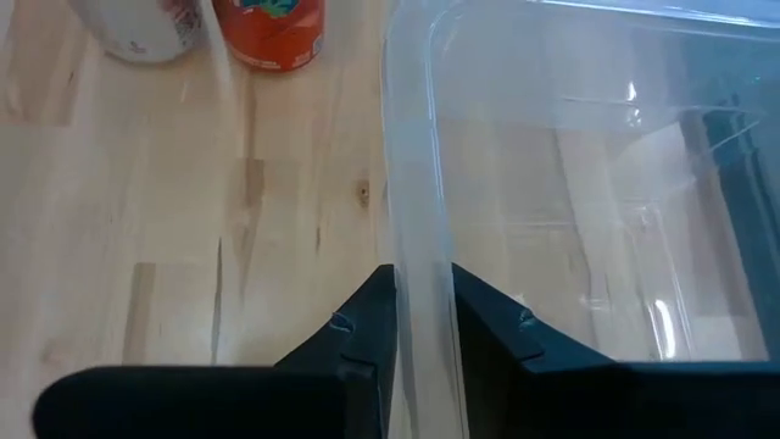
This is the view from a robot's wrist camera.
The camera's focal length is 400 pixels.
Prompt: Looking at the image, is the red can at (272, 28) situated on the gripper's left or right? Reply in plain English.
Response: The lateral correction needed for the red can at (272, 28) is to the left.

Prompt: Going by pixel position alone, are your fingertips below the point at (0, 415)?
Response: No.

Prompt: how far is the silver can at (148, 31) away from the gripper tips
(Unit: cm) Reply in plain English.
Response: The gap between the jaw tips and the silver can at (148, 31) is about 21.9 cm.

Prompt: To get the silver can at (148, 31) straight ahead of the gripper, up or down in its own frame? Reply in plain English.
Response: For pointing at the silver can at (148, 31), the required vertical shift in the gripper's frame is up.

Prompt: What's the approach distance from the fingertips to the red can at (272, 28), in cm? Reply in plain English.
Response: To be level with the red can at (272, 28), the gripper must still advance 14.4 cm.

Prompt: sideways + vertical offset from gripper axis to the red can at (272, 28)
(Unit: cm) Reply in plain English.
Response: The alignment correction needed for the red can at (272, 28) in the gripper's own frame is 7.4 cm to the left and 7.7 cm up.

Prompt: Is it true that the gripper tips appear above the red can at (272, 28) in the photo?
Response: No.

